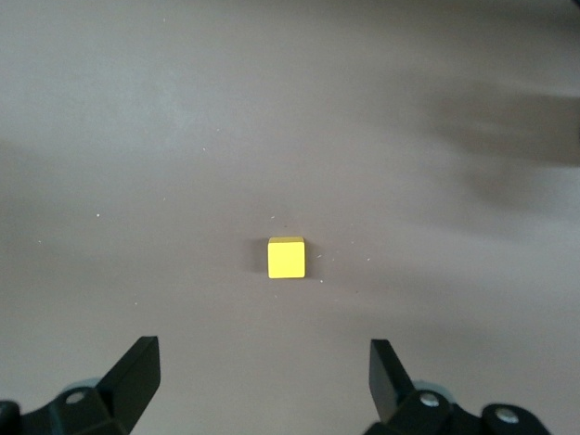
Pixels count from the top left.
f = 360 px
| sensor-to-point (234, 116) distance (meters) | 0.516 |
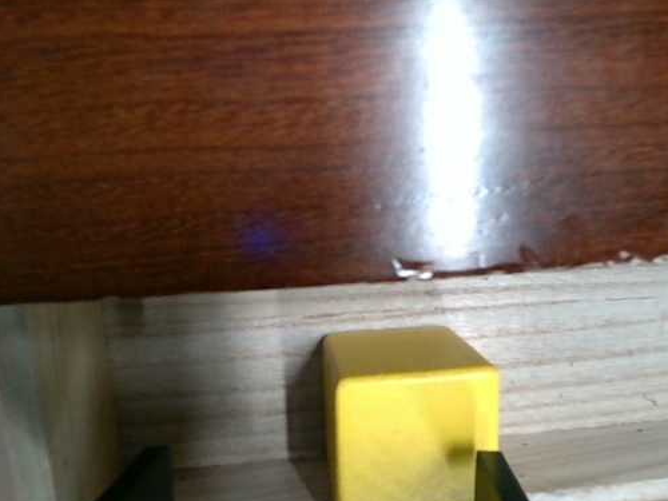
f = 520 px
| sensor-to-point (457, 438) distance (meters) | 0.151 |
